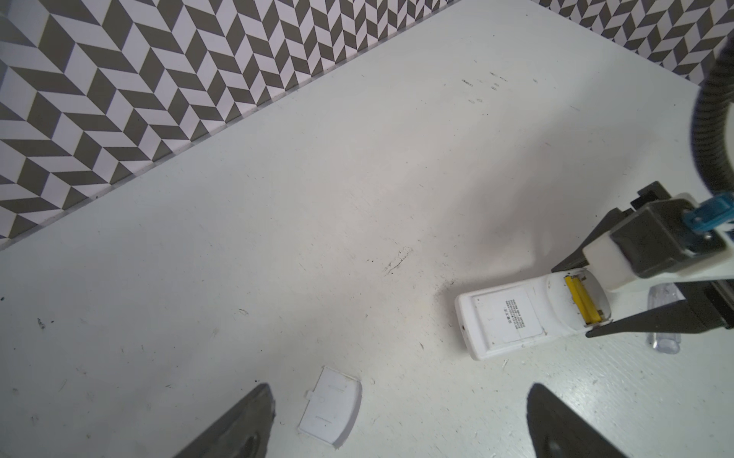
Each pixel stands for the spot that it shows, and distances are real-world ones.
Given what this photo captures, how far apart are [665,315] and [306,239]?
0.31 m

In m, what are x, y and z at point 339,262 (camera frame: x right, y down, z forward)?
(-0.059, 0.012, 0.273)

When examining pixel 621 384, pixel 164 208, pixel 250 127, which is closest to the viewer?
pixel 621 384

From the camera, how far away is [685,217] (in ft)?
0.46

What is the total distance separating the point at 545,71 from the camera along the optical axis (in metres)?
0.43

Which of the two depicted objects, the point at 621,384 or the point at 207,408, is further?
the point at 621,384

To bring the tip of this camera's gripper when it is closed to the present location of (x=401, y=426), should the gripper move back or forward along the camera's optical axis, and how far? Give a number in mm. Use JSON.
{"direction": "forward", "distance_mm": 120}

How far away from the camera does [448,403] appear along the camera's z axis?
22.3 centimetres

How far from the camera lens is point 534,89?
0.41 m

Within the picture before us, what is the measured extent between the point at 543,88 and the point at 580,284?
0.33 meters

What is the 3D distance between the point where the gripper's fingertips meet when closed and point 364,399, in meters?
0.15

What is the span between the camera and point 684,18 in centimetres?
45.9

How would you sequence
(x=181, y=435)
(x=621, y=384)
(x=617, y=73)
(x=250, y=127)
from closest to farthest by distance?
(x=181, y=435)
(x=621, y=384)
(x=250, y=127)
(x=617, y=73)

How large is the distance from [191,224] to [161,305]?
0.281 feet

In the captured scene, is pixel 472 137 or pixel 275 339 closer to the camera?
pixel 275 339

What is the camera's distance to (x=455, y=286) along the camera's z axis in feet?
0.88

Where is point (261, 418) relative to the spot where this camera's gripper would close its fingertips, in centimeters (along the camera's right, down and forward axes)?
(-4.3, 0.0, -1.1)

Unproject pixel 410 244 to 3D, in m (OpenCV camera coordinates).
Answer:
(0.017, -0.006, 0.285)

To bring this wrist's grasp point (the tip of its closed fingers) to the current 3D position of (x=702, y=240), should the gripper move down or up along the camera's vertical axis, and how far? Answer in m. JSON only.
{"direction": "up", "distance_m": 0.057}

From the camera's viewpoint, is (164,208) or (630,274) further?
(164,208)

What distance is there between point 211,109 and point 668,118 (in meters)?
0.67

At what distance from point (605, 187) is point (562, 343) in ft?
0.69

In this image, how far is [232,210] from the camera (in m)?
0.29

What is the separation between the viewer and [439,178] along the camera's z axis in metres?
0.33

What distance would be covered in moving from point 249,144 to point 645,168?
53.1cm

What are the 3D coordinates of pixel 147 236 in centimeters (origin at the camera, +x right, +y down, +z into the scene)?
(-26.7, -1.5, 27.6)

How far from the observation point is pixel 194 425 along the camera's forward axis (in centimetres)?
20.8
